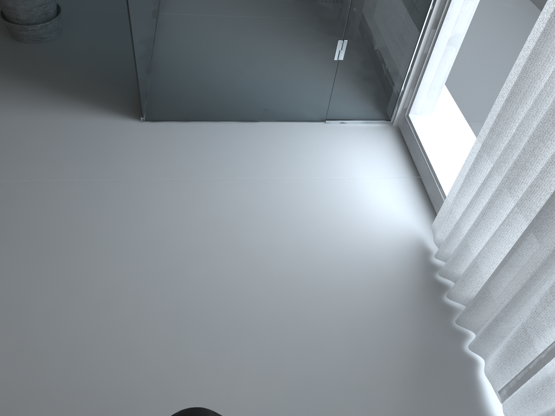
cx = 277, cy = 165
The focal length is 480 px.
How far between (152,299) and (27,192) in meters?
0.68

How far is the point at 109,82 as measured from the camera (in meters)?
2.33

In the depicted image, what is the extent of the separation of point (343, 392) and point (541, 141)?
2.91 feet

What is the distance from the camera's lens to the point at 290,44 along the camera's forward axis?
1.95 m

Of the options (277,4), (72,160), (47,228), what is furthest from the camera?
(72,160)

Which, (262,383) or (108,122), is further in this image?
(108,122)

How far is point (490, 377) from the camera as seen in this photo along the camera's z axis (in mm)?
1441

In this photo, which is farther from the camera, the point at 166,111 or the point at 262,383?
the point at 166,111

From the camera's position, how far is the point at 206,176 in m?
1.96

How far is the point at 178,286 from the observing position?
1595 millimetres

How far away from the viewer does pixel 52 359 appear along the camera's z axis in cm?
139

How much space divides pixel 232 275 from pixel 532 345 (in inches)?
36.1

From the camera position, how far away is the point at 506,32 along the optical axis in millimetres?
1557

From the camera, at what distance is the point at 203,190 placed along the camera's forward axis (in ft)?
6.25

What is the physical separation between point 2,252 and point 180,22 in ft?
3.38

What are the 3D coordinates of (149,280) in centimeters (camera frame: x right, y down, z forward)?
(-43, 38, 160)

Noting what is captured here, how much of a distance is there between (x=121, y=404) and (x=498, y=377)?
1.08m

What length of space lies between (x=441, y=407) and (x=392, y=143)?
115cm

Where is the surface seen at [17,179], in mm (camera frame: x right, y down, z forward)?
(-1006, 55, 1848)

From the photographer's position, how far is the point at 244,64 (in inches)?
78.6

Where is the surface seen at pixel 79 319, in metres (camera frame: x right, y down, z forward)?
(-0.61, 0.48, 1.48)

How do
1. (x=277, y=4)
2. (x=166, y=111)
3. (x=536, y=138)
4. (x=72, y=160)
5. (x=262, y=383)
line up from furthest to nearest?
1. (x=166, y=111)
2. (x=72, y=160)
3. (x=277, y=4)
4. (x=262, y=383)
5. (x=536, y=138)

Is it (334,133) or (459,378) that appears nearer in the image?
(459,378)
